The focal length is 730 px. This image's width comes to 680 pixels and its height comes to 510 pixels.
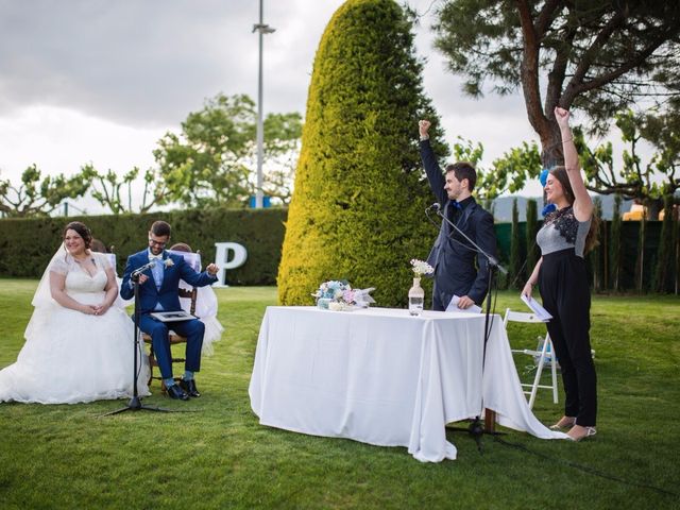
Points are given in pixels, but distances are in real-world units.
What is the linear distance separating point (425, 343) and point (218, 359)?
5978mm

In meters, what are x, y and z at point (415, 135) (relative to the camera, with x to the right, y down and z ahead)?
(0.92, -1.45, 8.84)

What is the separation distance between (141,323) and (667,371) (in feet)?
21.5

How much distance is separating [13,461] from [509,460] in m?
3.22

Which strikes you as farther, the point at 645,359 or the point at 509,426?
the point at 645,359

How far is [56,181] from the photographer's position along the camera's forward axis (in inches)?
1676

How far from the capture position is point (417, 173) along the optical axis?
28.7 ft

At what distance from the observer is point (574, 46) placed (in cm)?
1338

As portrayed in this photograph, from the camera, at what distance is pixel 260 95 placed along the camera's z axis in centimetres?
2953

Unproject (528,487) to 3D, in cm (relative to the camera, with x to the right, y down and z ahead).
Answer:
(111, 137, 430)

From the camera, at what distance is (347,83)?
8844mm

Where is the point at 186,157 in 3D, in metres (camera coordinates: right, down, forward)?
(-9.30, -5.89, 44.16)

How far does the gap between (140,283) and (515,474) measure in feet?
12.8

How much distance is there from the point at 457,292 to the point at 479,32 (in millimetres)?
9488

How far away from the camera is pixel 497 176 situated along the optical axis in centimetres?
3841

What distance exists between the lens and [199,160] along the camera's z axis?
43.9 metres

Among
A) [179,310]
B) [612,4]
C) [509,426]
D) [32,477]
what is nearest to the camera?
[32,477]

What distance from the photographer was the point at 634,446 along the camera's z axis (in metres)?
5.31

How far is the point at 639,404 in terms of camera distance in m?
7.25

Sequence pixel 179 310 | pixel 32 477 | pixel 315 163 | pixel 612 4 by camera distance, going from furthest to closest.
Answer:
pixel 612 4
pixel 315 163
pixel 179 310
pixel 32 477

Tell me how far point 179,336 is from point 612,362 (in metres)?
5.94

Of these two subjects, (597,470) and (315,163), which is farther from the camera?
(315,163)
